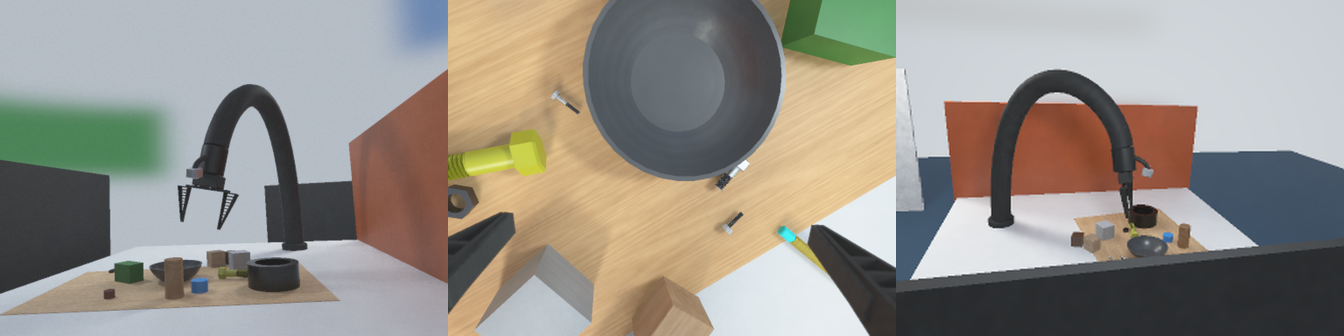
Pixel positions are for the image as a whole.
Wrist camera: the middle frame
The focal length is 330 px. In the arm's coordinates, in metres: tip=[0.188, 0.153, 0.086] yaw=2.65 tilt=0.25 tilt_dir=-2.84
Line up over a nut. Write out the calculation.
Nut: at (467, 198)
Going straight down, the gripper lands at: (635, 170)
Gap right in the picture ≈ -0.108 m
Gap up in the picture ≈ -0.017 m
Picture right, in the arm's axes = (cos(yaw), sin(yaw)) = (cos(2.65), sin(2.65)) = (-0.882, 0.472)
Picture up, in the arm's axes = (-sin(yaw), cos(yaw)) = (-0.472, -0.882)
Move = gap right × picture right + gap up × picture up = -0.108 × (-0.882, 0.472) + (-0.017) × (-0.472, -0.882) = (0.103, -0.036) m
Target = tip + move = (0.188, 0.153) + (0.103, -0.036) = (0.291, 0.117) m
Distance to move = √(0.103² + (-0.036)²) = 0.109 m
Lined up before the move (within 0.02 m)? 0.109 ≥ 0.02, so no
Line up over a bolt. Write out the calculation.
Bolt: at (564, 102)
Going straight down, the gripper lands at: (635, 170)
Gap right in the picture ≈ -0.049 m
Gap up in the picture ≈ 0.047 m
Picture right, in the arm's axes = (cos(yaw), sin(yaw)) = (cos(2.65), sin(2.65)) = (-0.882, 0.472)
Picture up, in the arm's axes = (-sin(yaw), cos(yaw)) = (-0.472, -0.882)
Move = gap right × picture right + gap up × picture up = -0.049 × (-0.882, 0.472) + 0.047 × (-0.472, -0.882) = (0.021, -0.065) m
Target = tip + move = (0.188, 0.153) + (0.021, -0.065) = (0.209, 0.088) m
Distance to move = √(0.021² + (-0.065)²) = 0.068 m
Lined up before the move (within 0.02 m)? 0.068 ≥ 0.02, so no
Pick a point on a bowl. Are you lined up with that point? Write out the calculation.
Bowl: at (684, 83)
Going straight down, the gripper lands at: (635, 170)
Gap right in the picture ≈ 0.033 m
Gap up in the picture ≈ 0.063 m
Picture right, in the arm's axes = (cos(yaw), sin(yaw)) = (cos(2.65), sin(2.65)) = (-0.882, 0.472)
Picture up, in the arm's axes = (-sin(yaw), cos(yaw)) = (-0.472, -0.882)
Move = gap right × picture right + gap up × picture up = 0.033 × (-0.882, 0.472) + 0.063 × (-0.472, -0.882) = (-0.059, -0.040) m
Target = tip + move = (0.188, 0.153) + (-0.059, -0.040) = (0.129, 0.113) m
Distance to move = √((-0.059)² + (-0.040)²) = 0.071 m
Lined up (within 0.02 m)? 0.071 ≥ 0.02, so no
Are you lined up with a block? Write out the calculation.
Block: at (541, 300)
Going straight down, the gripper lands at: (635, 170)
Gap right in the picture ≈ -0.058 m
Gap up in the picture ≈ -0.071 m
Picture right, in the arm's axes = (cos(yaw), sin(yaw)) = (cos(2.65), sin(2.65)) = (-0.882, 0.472)
Picture up, in the arm's axes = (-sin(yaw), cos(yaw)) = (-0.472, -0.882)
Move = gap right × picture right + gap up × picture up = -0.058 × (-0.882, 0.472) + (-0.071) × (-0.472, -0.882) = (0.085, 0.035) m
Target = tip + move = (0.188, 0.153) + (0.085, 0.035) = (0.273, 0.188) m
Distance to move = √(0.085² + 0.035²) = 0.092 m
Lined up (within 0.02 m)? 0.092 ≥ 0.02, so no
